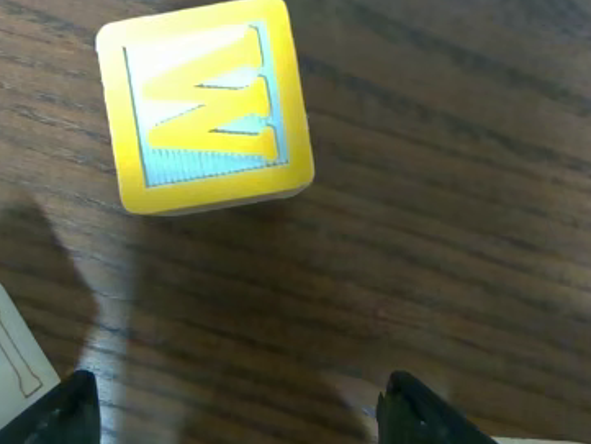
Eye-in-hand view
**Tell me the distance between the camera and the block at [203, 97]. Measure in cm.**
8.1

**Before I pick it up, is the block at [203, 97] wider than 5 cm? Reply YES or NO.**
NO

